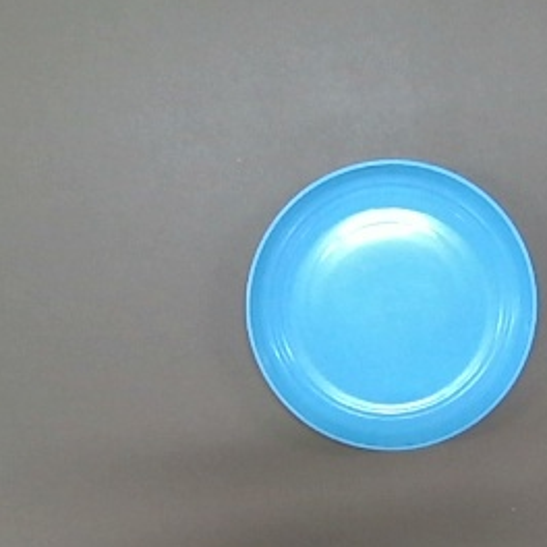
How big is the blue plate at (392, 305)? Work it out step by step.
Real size ~ 19.9 cm
Edges: (245, 305), (539, 305)
Size in the image = 539 - 245 = 294 px
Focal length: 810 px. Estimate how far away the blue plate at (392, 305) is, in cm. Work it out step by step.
Depth = focal length * real size / size in the image = 810 * 19.9 / 294 = 54.8 cm
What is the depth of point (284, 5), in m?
0.54
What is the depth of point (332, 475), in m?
0.59
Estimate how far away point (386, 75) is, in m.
0.55
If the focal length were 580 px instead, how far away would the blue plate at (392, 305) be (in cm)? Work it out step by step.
Depth = focal length * real size / size in the image = 580 * 19.9 / 294 = 39.3 cm
